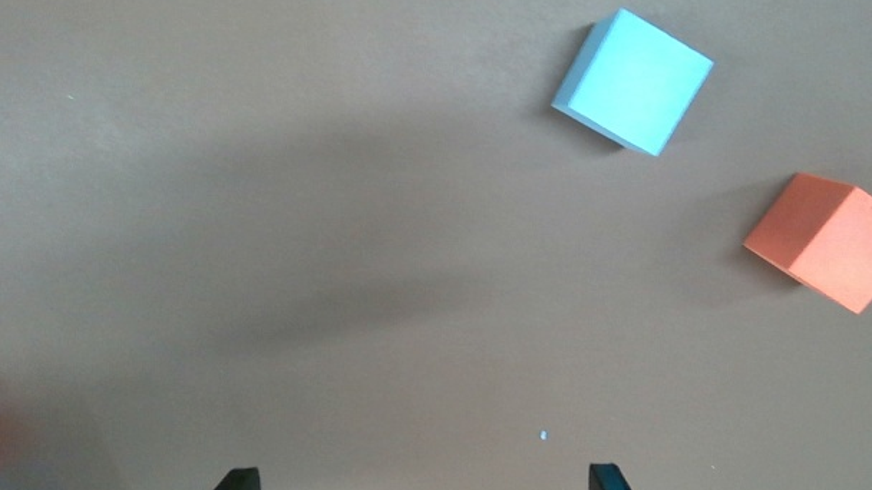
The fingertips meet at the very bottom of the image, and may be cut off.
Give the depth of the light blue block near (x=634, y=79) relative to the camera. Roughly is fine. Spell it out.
three hundred six millimetres

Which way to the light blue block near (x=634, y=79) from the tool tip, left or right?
right

